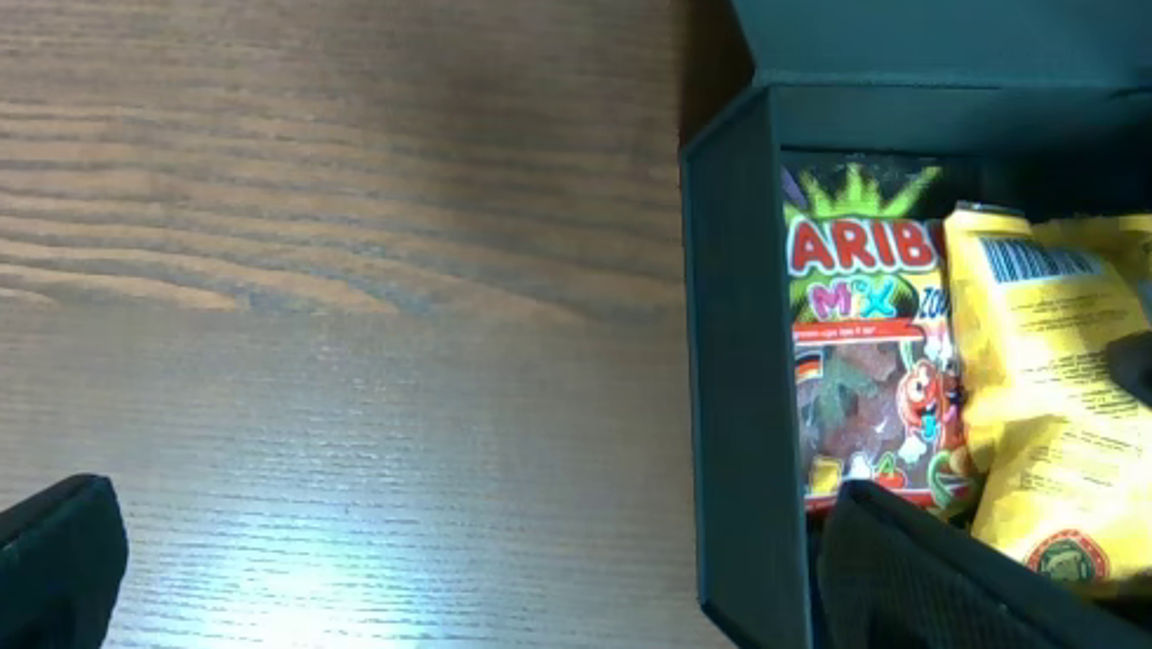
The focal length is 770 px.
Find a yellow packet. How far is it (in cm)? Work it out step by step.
Pixel: (1070, 389)
Edge pixels: (1065, 221), (1098, 579)
Apparent span = √((1098 - 1065)² + (579 - 221)²) = 360 px
True span ≈ 12.7 cm
Distance = focal length · true span / apparent span = 770 · 12.7 / 360 = 27.2 cm
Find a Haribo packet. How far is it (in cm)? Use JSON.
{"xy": [864, 342], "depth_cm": 28.5}
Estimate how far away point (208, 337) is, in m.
0.297
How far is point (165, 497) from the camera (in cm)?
28.9
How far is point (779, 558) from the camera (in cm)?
21.8
